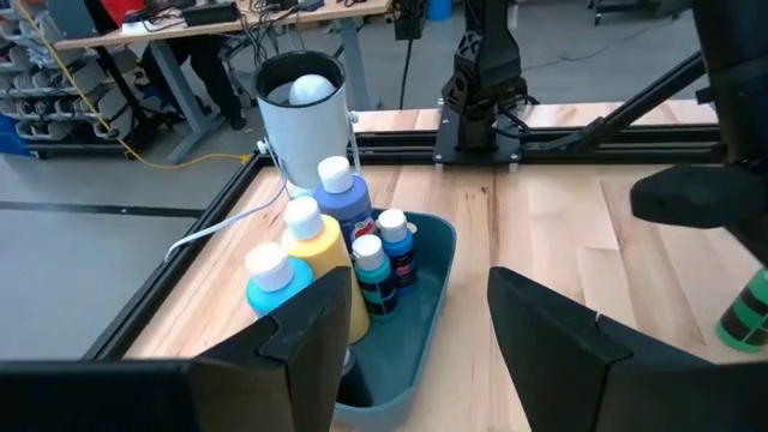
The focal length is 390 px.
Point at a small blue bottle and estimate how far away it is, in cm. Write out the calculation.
Location: (281, 274)
Edge pixels: (246, 291), (293, 258)
Apparent size = √((293 - 246)² + (291 - 258)²) = 57 px
True size ≈ 4.1 cm
Depth = focal length · true size / apparent size = 390 · 4.1 / 57 = 28.1 cm
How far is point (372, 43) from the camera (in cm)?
358.5
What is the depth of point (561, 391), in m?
0.071
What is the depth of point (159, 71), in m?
2.565
